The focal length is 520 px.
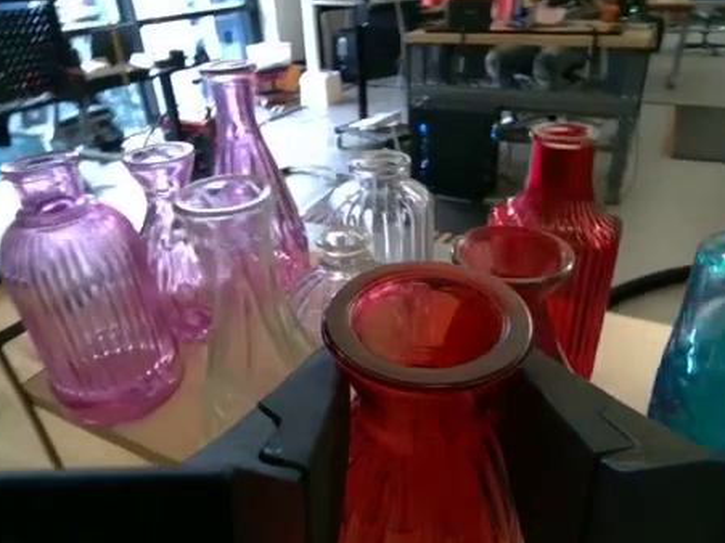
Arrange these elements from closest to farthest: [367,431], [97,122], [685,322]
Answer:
[367,431] < [685,322] < [97,122]

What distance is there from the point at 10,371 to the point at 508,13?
315.0 centimetres

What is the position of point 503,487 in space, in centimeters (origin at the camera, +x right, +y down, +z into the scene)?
(2.6, 3.9, 9.4)

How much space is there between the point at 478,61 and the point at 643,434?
326.4 cm

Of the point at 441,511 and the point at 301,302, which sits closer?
the point at 441,511

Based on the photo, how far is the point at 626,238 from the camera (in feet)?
8.170

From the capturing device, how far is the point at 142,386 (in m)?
0.267

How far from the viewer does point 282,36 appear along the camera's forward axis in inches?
203.88

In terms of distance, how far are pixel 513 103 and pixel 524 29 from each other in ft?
1.229

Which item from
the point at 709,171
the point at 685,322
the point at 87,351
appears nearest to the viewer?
the point at 685,322

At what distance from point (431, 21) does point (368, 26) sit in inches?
23.51

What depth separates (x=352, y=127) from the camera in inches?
148.38

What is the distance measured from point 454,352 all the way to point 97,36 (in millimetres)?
3267

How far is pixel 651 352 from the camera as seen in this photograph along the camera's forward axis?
0.935 feet

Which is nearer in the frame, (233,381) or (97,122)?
(233,381)

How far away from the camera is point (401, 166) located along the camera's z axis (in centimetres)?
29.5

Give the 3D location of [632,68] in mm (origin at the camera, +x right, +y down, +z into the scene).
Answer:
(1395, -1051, 2649)

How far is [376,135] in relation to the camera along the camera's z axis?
3.669 m

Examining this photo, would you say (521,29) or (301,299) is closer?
(301,299)

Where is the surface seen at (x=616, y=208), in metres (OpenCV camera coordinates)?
(1.369, -0.342, 2.772)

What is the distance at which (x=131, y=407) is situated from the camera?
0.264m

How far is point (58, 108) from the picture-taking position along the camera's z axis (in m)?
3.193

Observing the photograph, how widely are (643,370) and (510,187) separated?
2863 mm
